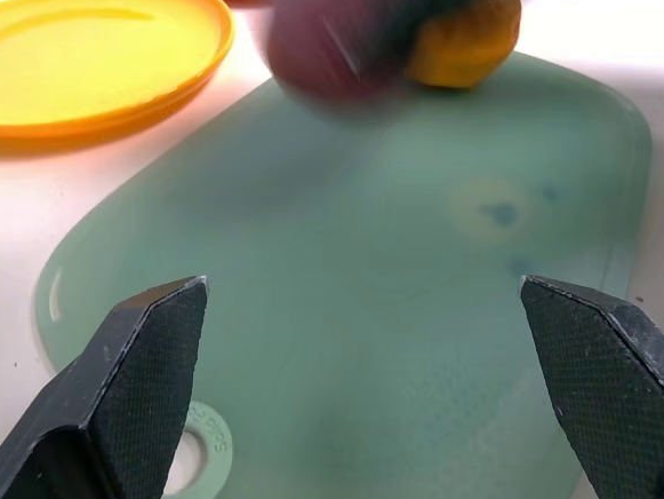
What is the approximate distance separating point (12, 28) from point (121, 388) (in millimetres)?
355

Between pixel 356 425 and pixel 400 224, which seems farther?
pixel 400 224

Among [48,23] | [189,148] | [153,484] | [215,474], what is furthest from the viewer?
[48,23]

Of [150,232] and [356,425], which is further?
[150,232]

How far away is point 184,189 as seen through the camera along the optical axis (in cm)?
21.3

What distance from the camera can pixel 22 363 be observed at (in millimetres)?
155

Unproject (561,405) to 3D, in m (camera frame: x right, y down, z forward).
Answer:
(0.044, 0.030, 0.086)

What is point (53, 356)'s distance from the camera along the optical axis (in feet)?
0.512

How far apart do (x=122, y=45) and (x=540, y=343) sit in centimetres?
32.3

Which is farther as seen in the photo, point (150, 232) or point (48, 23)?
point (48, 23)

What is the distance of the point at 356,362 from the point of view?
0.515ft

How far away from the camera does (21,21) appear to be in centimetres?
31.2

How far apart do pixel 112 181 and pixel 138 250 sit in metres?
0.054

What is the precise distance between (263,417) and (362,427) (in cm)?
3.2

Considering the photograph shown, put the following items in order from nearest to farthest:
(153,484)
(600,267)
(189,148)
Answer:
(153,484) < (600,267) < (189,148)

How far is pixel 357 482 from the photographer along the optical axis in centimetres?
13.2

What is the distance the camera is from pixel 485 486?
0.133 m

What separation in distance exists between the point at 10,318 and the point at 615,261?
24.5 centimetres

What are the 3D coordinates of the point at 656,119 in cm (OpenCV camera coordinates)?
(19.1, -7.6, 26.6)

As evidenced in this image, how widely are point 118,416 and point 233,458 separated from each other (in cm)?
8.3

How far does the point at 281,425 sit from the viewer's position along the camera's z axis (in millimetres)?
142

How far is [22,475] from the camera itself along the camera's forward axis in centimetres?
5.1

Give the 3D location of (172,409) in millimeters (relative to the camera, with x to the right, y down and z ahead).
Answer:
(-28, 28, 79)
